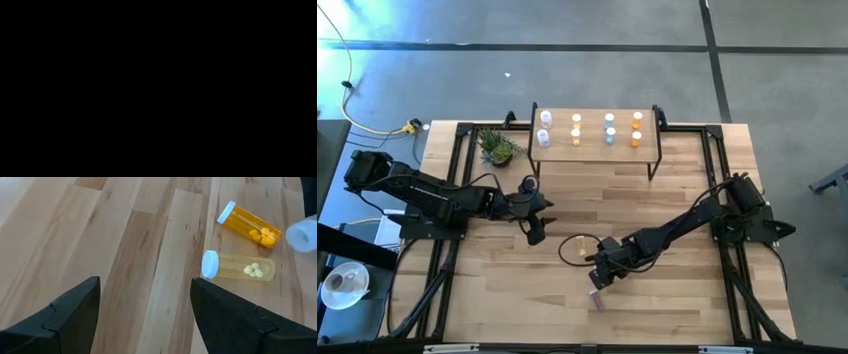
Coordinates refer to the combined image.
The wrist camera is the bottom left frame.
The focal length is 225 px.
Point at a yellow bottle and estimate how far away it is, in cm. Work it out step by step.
Pixel: (239, 267)
Edges: (202, 264), (275, 267)
Apparent span = sqrt((275 - 202)^2 + (267 - 264)^2) = 73 px
Physical span ≈ 7.5 cm
Distance from the camera = focal length * physical span / apparent span = 225 * 7.5 / 73 = 23.1 cm
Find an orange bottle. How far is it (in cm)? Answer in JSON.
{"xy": [250, 229], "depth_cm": 24.0}
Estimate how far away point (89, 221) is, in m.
0.255
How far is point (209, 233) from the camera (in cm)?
25.0
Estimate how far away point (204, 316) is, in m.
0.092
